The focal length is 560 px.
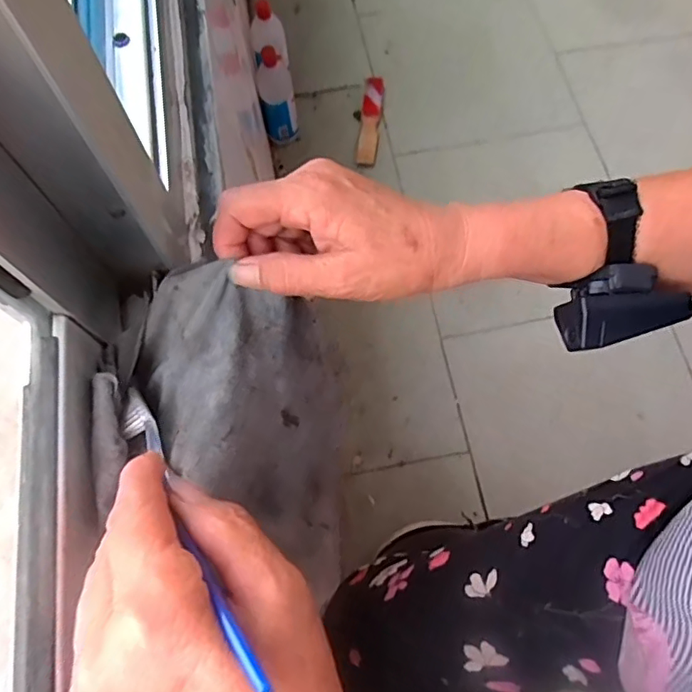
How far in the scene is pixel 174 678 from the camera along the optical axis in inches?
6.48

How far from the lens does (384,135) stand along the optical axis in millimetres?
1110

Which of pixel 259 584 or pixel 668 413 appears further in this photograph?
pixel 668 413

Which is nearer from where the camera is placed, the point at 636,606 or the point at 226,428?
the point at 226,428

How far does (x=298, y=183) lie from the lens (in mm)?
278

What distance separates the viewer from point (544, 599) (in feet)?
1.367

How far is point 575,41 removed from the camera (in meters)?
1.167

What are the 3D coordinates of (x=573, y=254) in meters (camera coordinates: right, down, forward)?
(0.126, -0.050, 0.306)

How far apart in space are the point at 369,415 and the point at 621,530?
0.551 m

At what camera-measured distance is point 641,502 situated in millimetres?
437

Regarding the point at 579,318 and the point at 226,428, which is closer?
the point at 226,428

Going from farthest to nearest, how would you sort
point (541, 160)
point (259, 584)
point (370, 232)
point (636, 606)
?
point (541, 160) > point (636, 606) > point (370, 232) > point (259, 584)

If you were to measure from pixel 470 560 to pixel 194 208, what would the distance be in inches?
13.43

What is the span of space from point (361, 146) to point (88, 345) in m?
0.911

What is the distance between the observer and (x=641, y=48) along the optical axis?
1250 millimetres

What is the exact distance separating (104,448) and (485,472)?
743mm

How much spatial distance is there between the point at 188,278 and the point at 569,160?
1.032 meters

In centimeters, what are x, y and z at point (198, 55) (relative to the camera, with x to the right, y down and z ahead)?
(-11.5, -22.8, 43.5)

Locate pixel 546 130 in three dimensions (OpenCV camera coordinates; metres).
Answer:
(0.422, -0.455, 1.160)

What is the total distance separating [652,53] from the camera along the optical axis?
1.238m

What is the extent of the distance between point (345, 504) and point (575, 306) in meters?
0.640

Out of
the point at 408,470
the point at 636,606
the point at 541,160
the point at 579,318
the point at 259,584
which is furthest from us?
the point at 541,160

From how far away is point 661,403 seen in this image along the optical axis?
0.965m
